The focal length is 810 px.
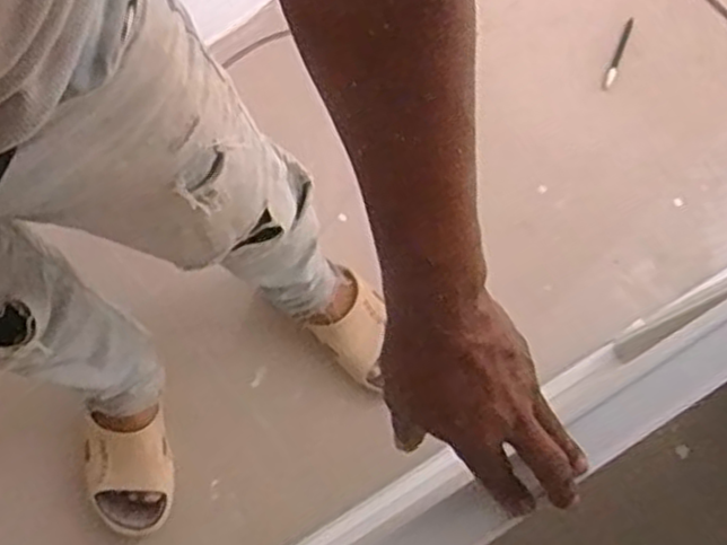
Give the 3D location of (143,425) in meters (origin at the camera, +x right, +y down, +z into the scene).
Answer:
(-0.281, 0.195, 1.022)

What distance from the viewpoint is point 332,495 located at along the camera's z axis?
104.9cm

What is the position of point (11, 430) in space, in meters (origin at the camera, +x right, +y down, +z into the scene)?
(-0.484, 0.217, 1.090)

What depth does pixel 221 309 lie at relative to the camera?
115.7cm

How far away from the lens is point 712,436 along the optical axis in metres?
1.184

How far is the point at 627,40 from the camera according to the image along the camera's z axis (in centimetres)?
134.8

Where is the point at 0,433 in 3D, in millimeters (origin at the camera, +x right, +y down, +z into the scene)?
(-498, 221, 1086)

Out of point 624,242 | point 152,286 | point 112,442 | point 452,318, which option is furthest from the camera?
point 624,242

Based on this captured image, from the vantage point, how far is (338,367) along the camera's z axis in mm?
1100

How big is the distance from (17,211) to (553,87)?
1.089m

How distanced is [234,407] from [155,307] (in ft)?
0.606

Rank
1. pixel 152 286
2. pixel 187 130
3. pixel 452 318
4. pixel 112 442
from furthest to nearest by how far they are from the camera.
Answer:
pixel 152 286, pixel 112 442, pixel 187 130, pixel 452 318

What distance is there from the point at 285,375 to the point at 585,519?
1.605 feet

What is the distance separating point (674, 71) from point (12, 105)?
118.6cm

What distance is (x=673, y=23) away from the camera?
1347mm

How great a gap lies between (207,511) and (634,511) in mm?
611

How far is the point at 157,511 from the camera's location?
1.001m

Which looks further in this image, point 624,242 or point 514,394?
point 624,242

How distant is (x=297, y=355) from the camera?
1132mm

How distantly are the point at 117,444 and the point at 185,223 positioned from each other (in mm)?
490

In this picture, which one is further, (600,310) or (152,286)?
(600,310)

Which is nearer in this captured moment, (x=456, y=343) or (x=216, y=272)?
(x=456, y=343)

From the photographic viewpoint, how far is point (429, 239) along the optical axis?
400 millimetres
